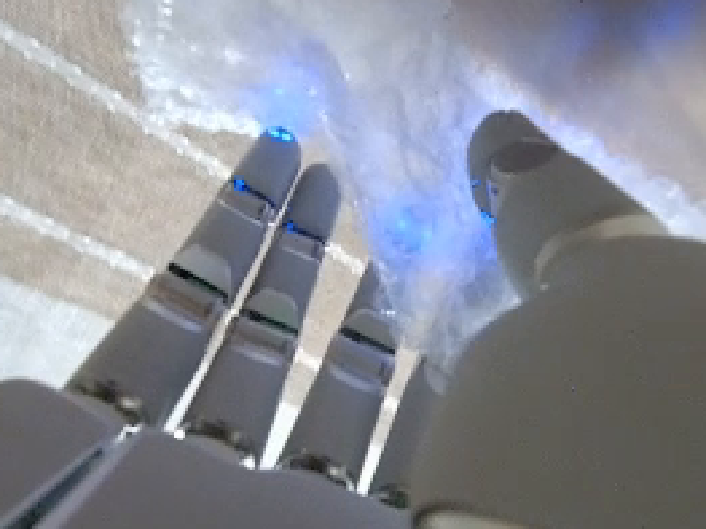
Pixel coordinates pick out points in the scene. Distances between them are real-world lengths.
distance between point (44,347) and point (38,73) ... 8 in.
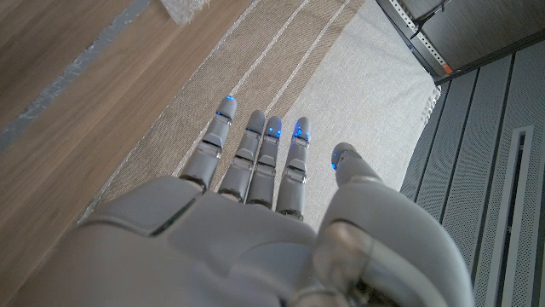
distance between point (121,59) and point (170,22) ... 4 in.
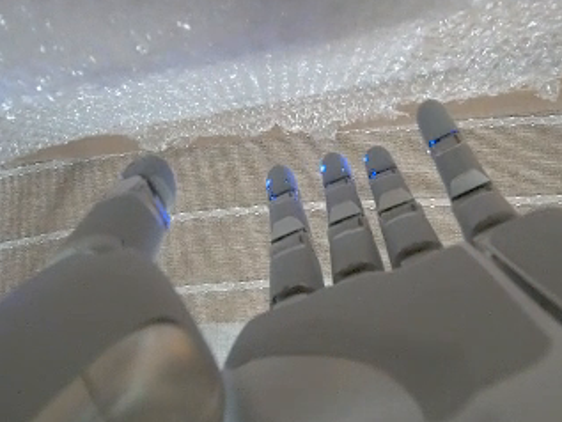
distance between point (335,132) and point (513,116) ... 10 in.
